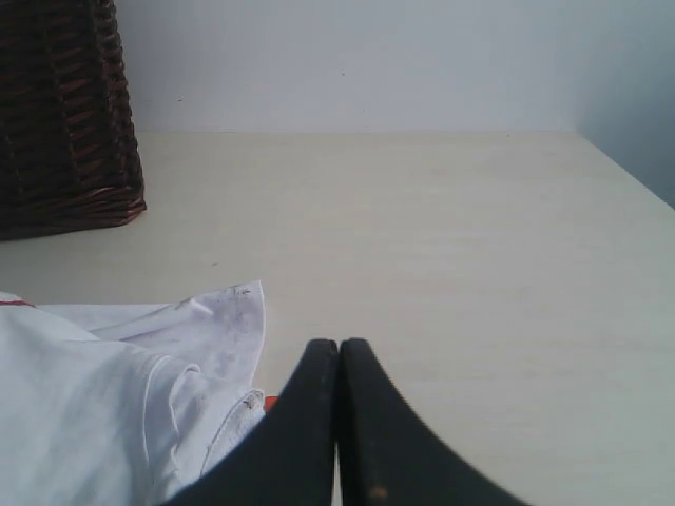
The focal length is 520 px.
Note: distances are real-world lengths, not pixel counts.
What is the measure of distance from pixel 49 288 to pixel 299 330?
21.3 centimetres

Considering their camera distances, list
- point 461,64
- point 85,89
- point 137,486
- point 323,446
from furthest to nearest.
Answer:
point 461,64 → point 85,89 → point 137,486 → point 323,446

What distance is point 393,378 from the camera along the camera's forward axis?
363 millimetres

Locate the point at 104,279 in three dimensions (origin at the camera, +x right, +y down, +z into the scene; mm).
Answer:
(-196, 40, 445)

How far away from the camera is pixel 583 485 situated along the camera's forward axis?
0.991ft

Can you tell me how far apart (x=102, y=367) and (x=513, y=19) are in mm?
627

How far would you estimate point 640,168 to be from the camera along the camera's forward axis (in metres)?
0.82

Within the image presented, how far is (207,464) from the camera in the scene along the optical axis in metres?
0.27

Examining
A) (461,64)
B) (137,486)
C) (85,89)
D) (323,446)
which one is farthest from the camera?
(461,64)

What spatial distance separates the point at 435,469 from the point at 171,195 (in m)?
0.55

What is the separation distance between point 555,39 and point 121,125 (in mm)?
555

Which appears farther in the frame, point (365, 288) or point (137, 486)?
point (365, 288)

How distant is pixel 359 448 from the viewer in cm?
7.5

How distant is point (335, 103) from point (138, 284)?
1.322 ft

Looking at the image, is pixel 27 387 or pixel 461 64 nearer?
pixel 27 387

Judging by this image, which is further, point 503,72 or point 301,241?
point 503,72

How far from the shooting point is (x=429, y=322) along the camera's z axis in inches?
16.33

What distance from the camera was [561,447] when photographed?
0.32 meters

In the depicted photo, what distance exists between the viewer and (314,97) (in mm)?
723

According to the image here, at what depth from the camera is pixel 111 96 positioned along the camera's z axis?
463 millimetres

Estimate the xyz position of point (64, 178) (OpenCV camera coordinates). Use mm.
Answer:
(-246, -49, 476)

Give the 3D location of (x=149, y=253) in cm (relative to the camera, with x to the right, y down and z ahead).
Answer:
(-17.1, 1.9, 47.9)

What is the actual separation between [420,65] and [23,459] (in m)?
0.62
